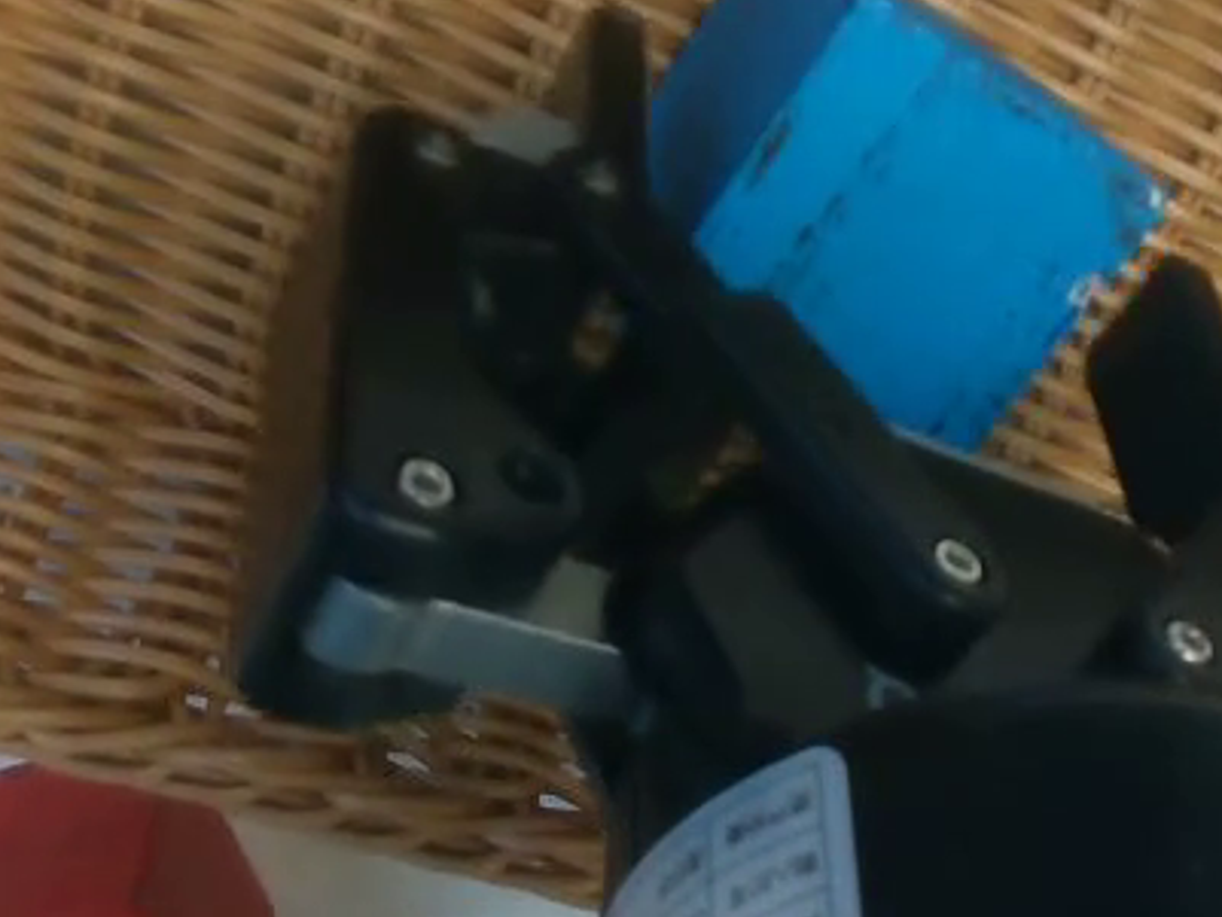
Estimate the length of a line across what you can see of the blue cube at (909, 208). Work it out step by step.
Actual size ≈ 6.7 cm
Endpoints: (693, 34), (1068, 337)
Size in pixels = √((1068 - 693)² + (337 - 34)²) = 482 px
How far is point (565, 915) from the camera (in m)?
0.362
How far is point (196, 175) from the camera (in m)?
0.270
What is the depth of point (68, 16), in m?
0.257
